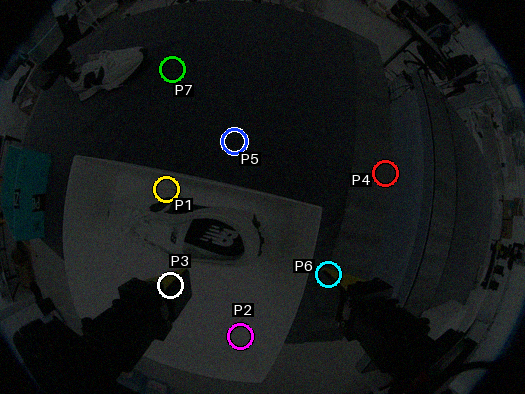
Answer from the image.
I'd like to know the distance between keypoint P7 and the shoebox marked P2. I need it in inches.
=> 25.2
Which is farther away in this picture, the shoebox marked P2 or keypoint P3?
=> shoebox marked P2
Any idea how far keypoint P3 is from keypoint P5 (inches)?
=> 11.7
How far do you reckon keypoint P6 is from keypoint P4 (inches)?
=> 15.4
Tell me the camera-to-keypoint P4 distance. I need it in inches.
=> 14.5
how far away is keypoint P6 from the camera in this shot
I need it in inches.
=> 3.8
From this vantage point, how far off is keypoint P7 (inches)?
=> 12.7
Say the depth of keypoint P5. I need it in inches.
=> 13.0
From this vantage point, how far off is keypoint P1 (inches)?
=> 12.1
